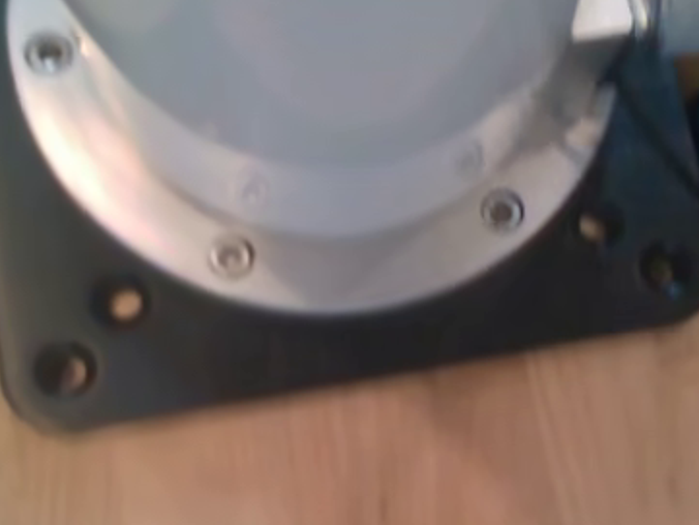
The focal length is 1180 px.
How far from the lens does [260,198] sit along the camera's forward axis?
0.600 feet

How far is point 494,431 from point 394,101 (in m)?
0.112

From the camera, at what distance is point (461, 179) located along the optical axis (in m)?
0.178

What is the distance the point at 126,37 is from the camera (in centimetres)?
14.8

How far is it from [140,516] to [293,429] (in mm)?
34

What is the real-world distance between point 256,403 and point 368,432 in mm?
23

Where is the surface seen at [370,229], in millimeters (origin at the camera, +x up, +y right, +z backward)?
(5, 3, -193)

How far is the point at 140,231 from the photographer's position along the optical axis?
22.7cm

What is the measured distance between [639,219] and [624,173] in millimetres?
11

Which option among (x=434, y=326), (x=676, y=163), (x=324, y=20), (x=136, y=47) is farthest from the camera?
(x=676, y=163)

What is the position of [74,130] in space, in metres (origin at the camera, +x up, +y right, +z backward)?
(0.025, -0.052, -0.233)

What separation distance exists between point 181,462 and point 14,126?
0.075 m

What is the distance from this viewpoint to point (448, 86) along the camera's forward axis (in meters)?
0.142

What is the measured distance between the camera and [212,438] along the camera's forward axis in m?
0.237

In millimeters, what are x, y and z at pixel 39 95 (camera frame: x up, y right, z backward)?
(32, -59, -236)

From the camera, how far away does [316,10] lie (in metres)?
0.123

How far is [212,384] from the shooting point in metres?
0.236

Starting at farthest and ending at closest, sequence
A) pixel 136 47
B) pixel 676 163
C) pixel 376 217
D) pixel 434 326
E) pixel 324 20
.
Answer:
pixel 676 163 > pixel 434 326 > pixel 376 217 > pixel 136 47 > pixel 324 20

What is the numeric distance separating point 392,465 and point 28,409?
71 millimetres

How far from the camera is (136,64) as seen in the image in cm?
15.5

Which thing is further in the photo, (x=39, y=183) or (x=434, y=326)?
(x=39, y=183)

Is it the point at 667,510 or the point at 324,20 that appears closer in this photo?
the point at 324,20

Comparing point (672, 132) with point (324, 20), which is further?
point (672, 132)
